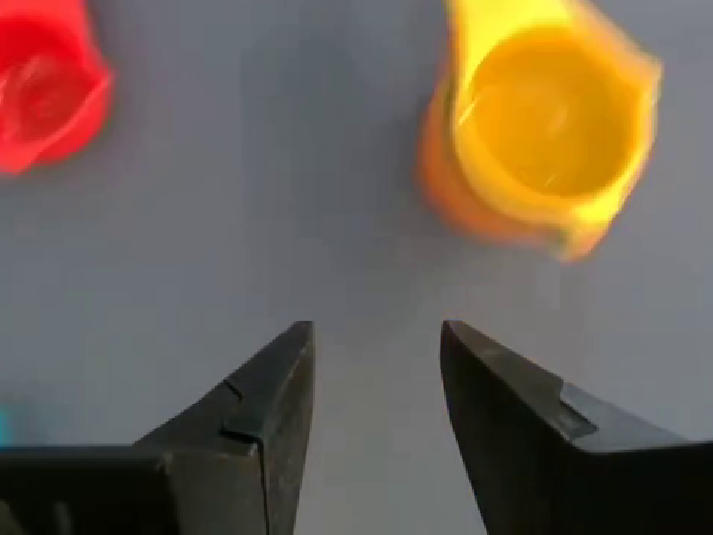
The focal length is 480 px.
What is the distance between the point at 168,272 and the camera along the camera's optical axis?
0.210 meters

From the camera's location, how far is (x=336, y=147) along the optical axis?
220mm

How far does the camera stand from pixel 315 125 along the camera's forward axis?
220mm

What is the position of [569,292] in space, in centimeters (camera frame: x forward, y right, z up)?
(22.8, 9.9, -1.1)

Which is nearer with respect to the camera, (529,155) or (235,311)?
(529,155)

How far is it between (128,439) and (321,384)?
0.086 metres

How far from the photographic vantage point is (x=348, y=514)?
21.4 centimetres

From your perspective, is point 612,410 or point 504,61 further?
point 504,61

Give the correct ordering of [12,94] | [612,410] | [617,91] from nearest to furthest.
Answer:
1. [612,410]
2. [617,91]
3. [12,94]

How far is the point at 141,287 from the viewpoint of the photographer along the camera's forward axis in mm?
209

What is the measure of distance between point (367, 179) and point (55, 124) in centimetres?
13.0

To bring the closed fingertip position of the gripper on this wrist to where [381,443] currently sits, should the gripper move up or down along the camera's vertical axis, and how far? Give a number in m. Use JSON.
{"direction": "down", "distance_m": 0.060}

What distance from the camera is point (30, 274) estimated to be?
204 mm

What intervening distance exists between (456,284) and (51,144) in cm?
17.2

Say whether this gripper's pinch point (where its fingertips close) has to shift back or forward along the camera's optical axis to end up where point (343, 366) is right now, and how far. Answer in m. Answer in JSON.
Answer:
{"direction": "forward", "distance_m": 0.107}

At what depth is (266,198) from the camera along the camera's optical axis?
0.709 feet

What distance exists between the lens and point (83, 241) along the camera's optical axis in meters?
0.207

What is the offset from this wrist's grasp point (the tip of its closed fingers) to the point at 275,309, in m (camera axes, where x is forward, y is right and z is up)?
(0.105, -0.044, 0.000)

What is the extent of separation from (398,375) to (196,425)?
0.164 meters

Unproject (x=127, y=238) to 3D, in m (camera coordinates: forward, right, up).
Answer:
(0.209, -0.100, 0.013)

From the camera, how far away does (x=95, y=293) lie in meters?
0.207

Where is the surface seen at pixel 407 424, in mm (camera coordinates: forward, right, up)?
(218, 23, -70)

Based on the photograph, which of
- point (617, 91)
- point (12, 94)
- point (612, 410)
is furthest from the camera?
point (12, 94)

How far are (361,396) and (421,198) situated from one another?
0.093m

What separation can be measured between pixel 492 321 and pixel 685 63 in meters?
0.159

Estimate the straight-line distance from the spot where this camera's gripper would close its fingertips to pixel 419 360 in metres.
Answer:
0.115

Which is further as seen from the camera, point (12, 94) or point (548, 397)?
point (12, 94)
